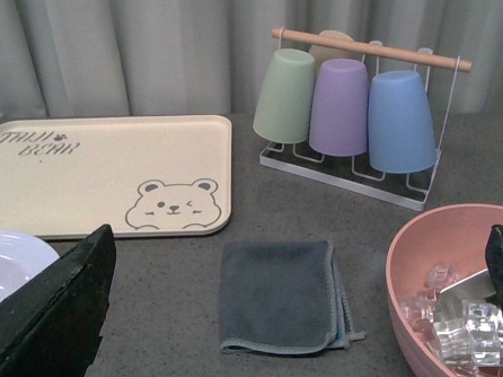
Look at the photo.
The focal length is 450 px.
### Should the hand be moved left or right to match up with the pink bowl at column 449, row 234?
right

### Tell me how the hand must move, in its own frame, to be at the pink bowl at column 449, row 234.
0.174 m to the right / 0.222 m down / 0.243 m forward

